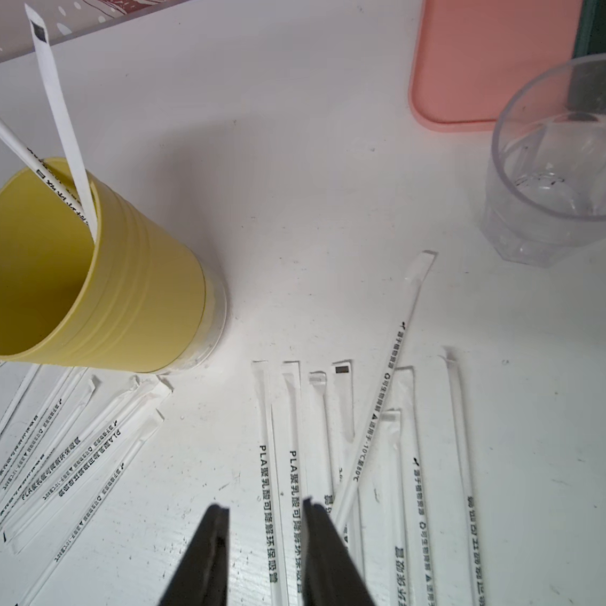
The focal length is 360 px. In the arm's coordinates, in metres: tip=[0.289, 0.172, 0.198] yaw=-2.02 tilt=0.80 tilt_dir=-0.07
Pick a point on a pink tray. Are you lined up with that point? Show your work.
Pink tray: at (489, 66)
Spot straight below the gripper: (354, 458)
Gap right in the image ≈ 0.124 m
Gap up in the image ≈ 0.279 m
Image right, in the arm's axes = (cos(yaw), sin(yaw)) = (cos(-2.02), sin(-2.02)) = (-0.434, -0.901)
Image up, in the arm's axes = (-sin(yaw), cos(yaw)) = (0.901, -0.434)
Move = gap right × image right + gap up × image up = 0.124 × (-0.434, -0.901) + 0.279 × (0.901, -0.434) = (0.198, -0.233) m
Goal = tip + move = (0.289, 0.172) + (0.198, -0.233) = (0.487, -0.061) m
Distance to move = √(0.198² + (-0.233)²) = 0.306 m
Lined up (within 0.02 m)? 0.306 ≥ 0.02, so no
